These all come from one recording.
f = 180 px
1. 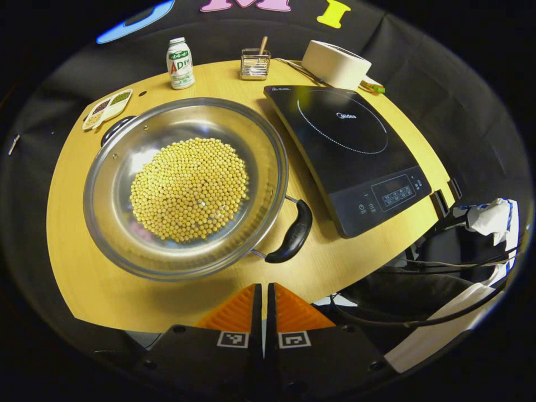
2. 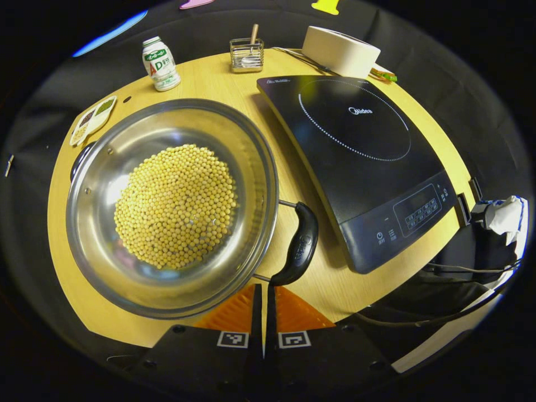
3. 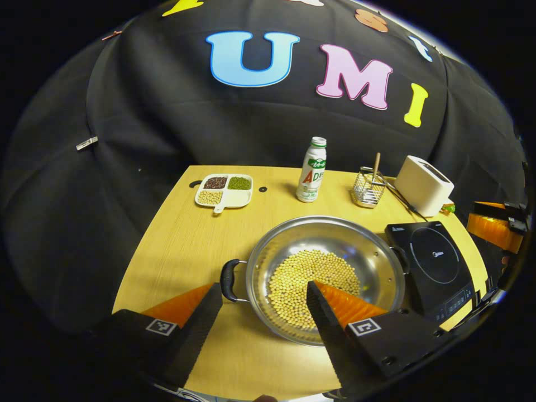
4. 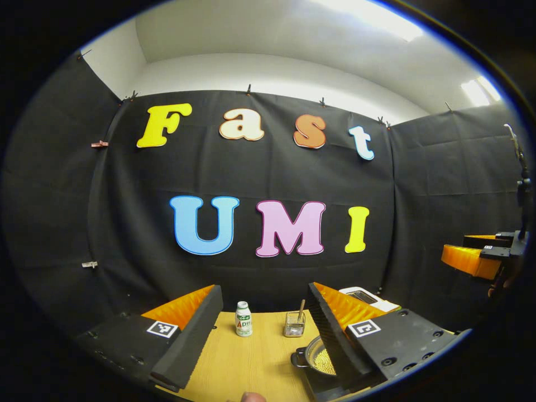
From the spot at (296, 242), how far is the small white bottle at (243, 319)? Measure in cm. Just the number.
49.0
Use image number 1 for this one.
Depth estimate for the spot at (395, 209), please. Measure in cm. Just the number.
23.8
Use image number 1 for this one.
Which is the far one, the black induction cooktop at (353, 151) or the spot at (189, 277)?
black induction cooktop at (353, 151)
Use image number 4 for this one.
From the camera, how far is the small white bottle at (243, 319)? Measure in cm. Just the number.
50.0
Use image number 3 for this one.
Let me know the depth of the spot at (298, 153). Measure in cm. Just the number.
73.0
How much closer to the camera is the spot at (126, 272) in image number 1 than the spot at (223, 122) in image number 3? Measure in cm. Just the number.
40.4
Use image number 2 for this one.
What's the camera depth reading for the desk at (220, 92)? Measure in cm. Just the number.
29.9
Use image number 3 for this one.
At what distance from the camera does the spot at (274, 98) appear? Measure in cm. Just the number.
56.0
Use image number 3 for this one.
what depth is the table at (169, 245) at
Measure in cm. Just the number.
33.8
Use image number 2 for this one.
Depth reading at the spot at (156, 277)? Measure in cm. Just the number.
17.0
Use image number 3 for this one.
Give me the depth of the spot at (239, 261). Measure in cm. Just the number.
26.6
